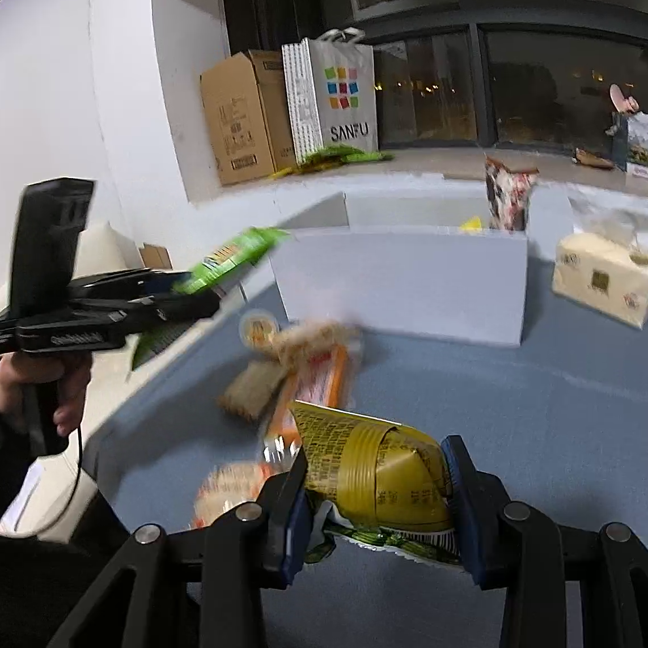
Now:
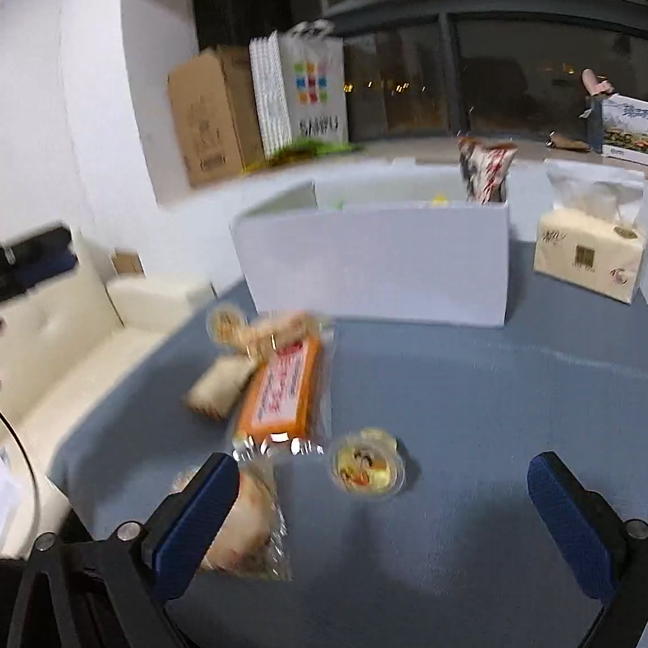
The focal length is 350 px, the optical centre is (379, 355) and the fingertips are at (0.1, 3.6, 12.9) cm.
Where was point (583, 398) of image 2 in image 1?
[587, 419]
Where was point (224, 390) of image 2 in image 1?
[256, 393]
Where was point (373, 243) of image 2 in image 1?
[400, 264]
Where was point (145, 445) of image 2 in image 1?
[178, 441]
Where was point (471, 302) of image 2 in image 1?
[489, 322]
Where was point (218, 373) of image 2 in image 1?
[250, 377]
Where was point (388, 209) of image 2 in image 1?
[415, 233]
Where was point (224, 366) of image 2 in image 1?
[256, 371]
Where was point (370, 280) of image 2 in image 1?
[395, 297]
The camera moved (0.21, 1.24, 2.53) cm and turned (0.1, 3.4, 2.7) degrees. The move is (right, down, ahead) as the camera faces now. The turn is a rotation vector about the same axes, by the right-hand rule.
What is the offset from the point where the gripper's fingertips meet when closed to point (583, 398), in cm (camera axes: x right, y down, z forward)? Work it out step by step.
Same point in image 1: (587, 419)
Lens distortion: too large to triangulate
Estimated depth ≈ 23.5 cm
Right of the camera ≈ 15.7 cm
Down from the camera ≈ 3.3 cm
From the fingertips = (right, down, depth) - fingertips = (15.7, 3.3, 23.5) - (0.1, 3.6, 12.9) = (15.6, -0.3, 10.6) cm
Would closing now pinch that exact spot? no
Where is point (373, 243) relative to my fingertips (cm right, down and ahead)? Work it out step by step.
Same point in image 1: (400, 264)
Lens distortion: too large to triangulate
Estimated depth ≈ 30.1 cm
Right of the camera ≈ -0.5 cm
Down from the camera ≈ -10.0 cm
From the fingertips = (right, down, depth) - fingertips = (-0.5, -10.0, 30.1) - (0.1, 3.6, 12.9) = (-0.6, -13.6, 17.2) cm
Would closing now pinch that exact spot? no
